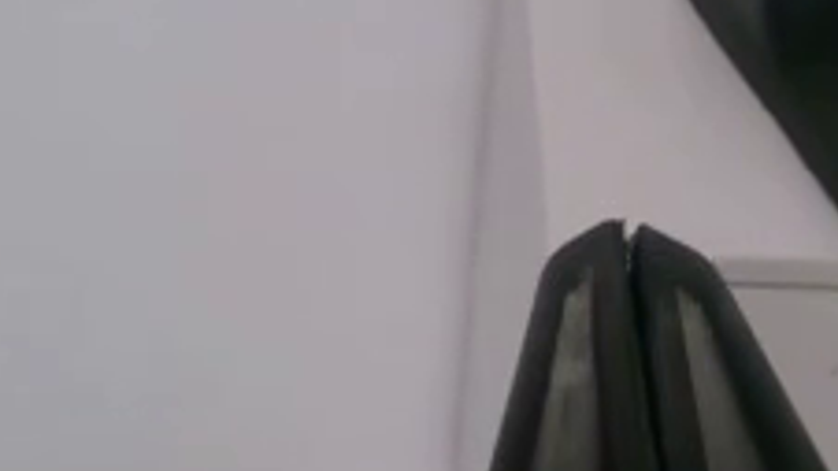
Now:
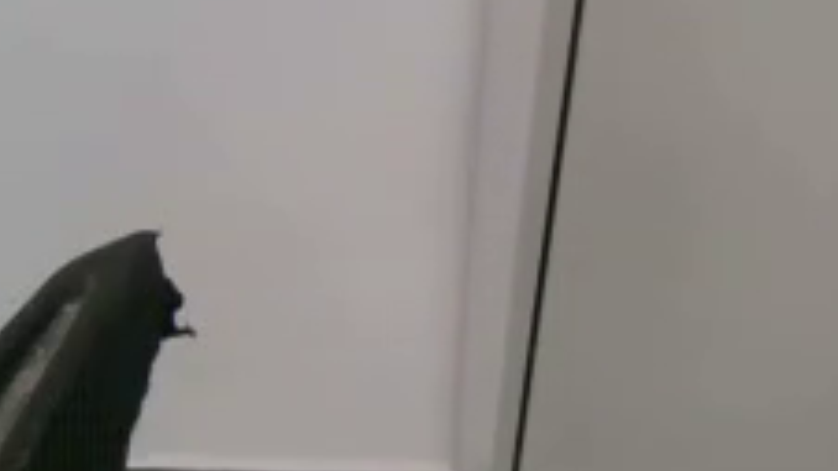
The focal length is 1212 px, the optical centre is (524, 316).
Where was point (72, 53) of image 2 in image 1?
[80, 335]
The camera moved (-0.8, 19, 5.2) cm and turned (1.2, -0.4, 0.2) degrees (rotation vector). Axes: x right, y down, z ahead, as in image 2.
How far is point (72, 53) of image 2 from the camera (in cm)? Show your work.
Same point in image 1: (80, 335)
Lens distortion: small
With the camera's turn undone = (80, 335) rotated by (-1.2, 0.4, -0.2) degrees = (89, 362)
Parallax in y = 362 - 53 = 309 px
Pixels from centre = 362 - 316 = 46 px
Depth = (focal length · move down - pixels from centre · move ahead) / parallax = (1212 · 19 - 46 · 5.2) / 309 = (23028 - 239.2) / 309 = 22788.8 / 309 = 73.8 cm
